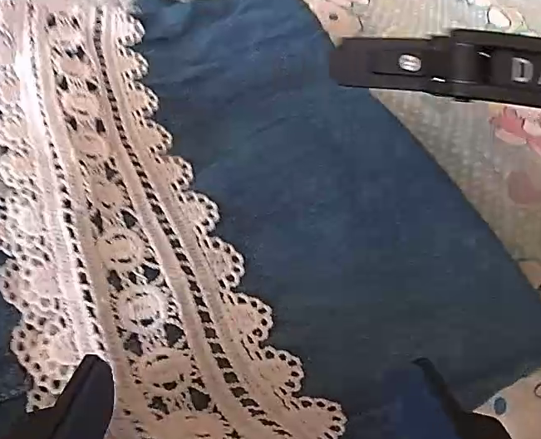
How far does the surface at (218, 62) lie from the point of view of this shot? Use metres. 0.221 m
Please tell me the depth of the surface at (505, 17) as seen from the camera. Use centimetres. 40.7 cm
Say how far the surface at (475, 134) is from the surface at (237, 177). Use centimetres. 15.6 cm
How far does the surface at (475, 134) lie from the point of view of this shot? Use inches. 10.4 in
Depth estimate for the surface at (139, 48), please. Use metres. 0.201 m
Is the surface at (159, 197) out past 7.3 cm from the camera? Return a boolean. True
